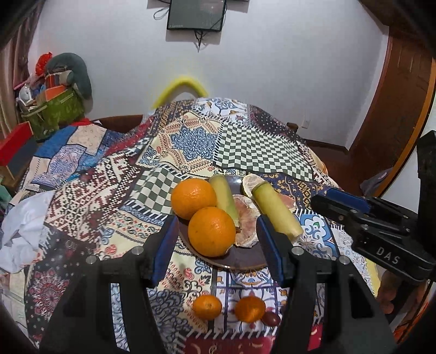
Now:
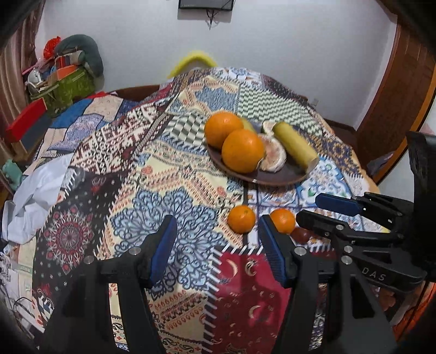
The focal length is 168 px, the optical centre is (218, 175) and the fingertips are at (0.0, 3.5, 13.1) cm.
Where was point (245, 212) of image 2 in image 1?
[209, 305]
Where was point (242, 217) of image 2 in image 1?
[207, 308]
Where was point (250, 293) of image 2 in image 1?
out of view
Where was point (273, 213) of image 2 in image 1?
[240, 303]
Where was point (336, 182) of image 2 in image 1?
[323, 245]
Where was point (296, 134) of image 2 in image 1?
[279, 196]
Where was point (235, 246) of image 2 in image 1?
[200, 331]
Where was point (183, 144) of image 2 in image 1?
[150, 213]
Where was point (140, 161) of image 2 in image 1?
[104, 237]
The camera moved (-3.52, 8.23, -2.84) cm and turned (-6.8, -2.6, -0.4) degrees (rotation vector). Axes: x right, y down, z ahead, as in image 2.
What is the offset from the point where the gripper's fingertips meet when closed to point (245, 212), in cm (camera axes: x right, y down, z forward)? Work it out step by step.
Same point in image 1: (209, 305)
Lens distortion: too large to triangulate
Estimated depth ≈ 18.8 cm
Right of the camera = (x - centre x) × depth / focal length = (245 - 218) × 18.8 / 168 = 3.0 cm
Down from the camera = (y - centre y) × depth / focal length = (212 - 175) × 18.8 / 168 = 4.1 cm
From the fingertips = (right, down, depth) - fingertips = (3.0, 4.1, 18.8) - (0.0, 3.5, 13.1) = (3.0, 0.6, 5.7) cm
Between the fingers? no
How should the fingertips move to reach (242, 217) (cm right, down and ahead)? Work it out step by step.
Same point in image 1: (207, 308)
Lens distortion: too large to triangulate
Estimated depth ≈ 18.5 cm
Right of the camera ≈ 2.8 cm
Down from the camera ≈ 4.7 cm
From the fingertips = (right, down, depth) - fingertips = (2.8, 4.7, 18.5) - (0.0, 3.5, 13.1) = (2.8, 1.2, 5.4) cm
Between the fingers? no
